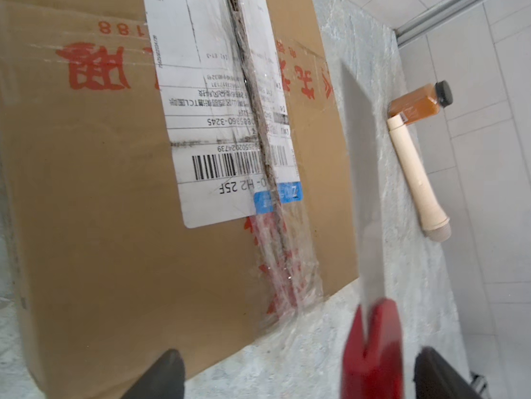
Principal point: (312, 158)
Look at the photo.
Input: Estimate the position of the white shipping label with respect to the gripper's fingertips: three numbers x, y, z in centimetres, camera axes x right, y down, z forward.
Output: (-4.9, -10.0, 7.0)
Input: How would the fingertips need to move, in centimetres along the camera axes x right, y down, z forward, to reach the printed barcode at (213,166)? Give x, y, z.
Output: (-4.1, -5.7, 6.5)
